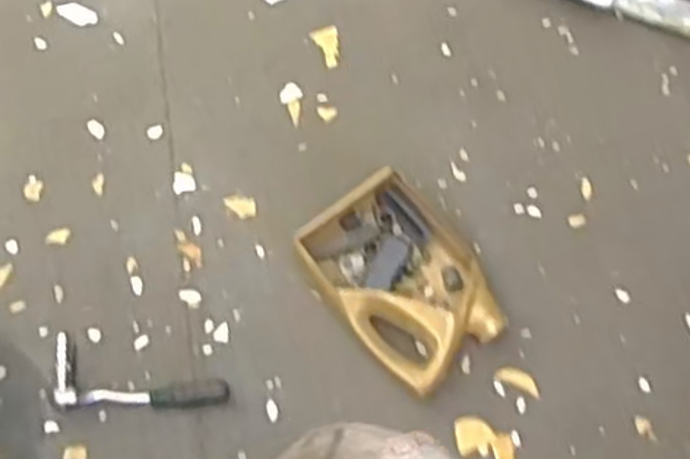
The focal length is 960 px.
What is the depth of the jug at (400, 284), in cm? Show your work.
Edges: (307, 222), (446, 381)
Real span ≈ 31.3 cm
Apparent span = sqrt((446 - 307)^2 + (381 - 222)^2) = 211 px
Depth = focal length * real span / apparent span = 960 * 31.3 / 211 = 142.4 cm
